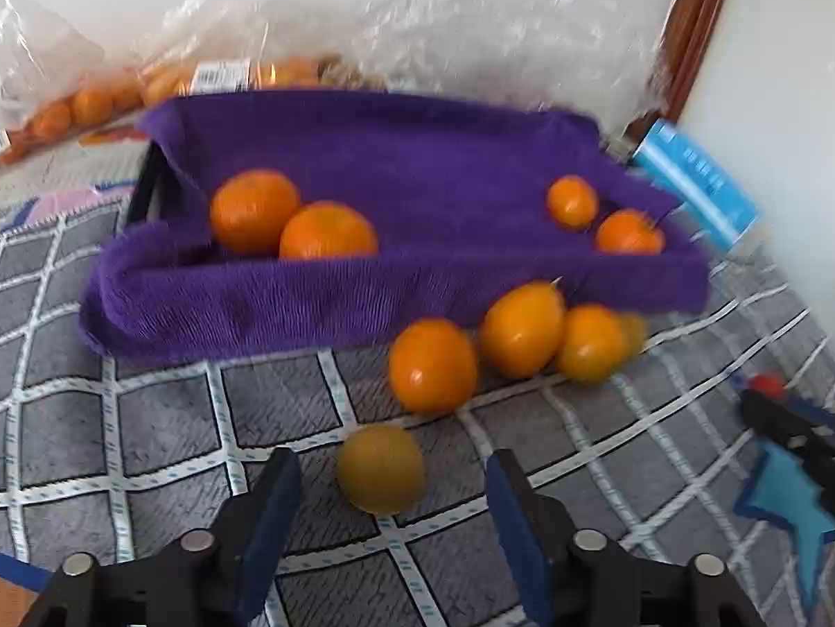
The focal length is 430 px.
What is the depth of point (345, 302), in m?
0.147
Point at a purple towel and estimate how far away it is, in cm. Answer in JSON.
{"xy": [447, 179], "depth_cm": 26.5}
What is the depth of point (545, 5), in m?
0.262
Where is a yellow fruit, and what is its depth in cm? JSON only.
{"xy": [382, 473], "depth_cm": 11.5}
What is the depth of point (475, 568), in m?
0.115
